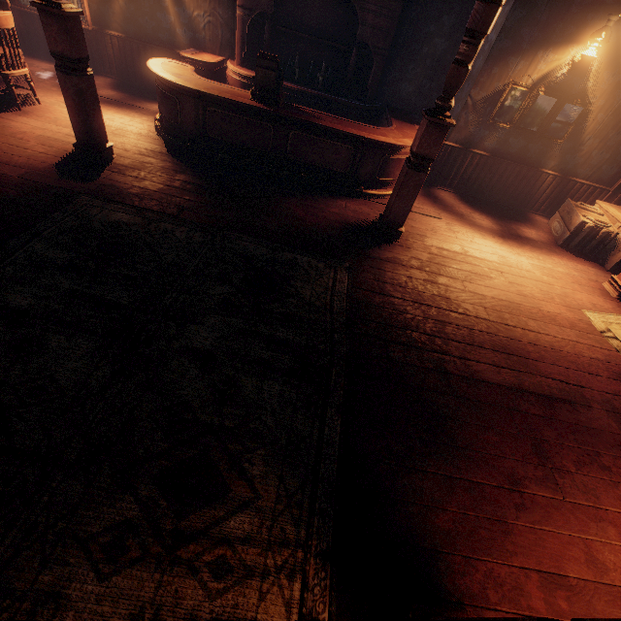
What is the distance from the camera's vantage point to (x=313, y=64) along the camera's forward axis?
6.60 m

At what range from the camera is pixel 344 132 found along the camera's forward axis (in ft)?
15.9

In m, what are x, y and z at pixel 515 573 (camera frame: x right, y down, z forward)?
(1.35, 1.74, 2.05)

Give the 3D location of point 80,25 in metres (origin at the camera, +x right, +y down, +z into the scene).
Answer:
(-2.69, -3.33, 3.63)

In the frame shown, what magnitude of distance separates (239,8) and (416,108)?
4.07m

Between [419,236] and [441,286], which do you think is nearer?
[441,286]

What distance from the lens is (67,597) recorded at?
5.05ft

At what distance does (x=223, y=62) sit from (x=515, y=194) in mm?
6980

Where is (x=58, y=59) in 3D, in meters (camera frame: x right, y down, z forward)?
(-3.00, -2.99, 3.70)

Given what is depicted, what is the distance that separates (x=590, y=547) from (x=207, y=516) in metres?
2.73

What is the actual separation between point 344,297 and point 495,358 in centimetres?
179

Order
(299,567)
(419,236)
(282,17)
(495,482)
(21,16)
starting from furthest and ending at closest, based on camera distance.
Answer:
(21,16), (282,17), (419,236), (495,482), (299,567)

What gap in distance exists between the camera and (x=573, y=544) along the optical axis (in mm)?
2250

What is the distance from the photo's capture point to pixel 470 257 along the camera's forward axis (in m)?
4.91

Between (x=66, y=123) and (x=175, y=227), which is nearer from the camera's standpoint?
(x=175, y=227)

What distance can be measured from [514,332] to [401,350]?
1.71 metres

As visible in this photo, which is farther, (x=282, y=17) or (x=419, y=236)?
(x=282, y=17)

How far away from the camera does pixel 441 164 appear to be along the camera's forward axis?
6.49 meters

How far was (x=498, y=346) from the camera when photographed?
11.7ft

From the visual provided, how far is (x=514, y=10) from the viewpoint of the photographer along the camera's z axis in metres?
4.87

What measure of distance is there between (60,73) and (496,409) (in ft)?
20.3

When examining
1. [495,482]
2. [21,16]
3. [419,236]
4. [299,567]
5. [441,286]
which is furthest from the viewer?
[21,16]

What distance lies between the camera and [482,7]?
3.01 meters
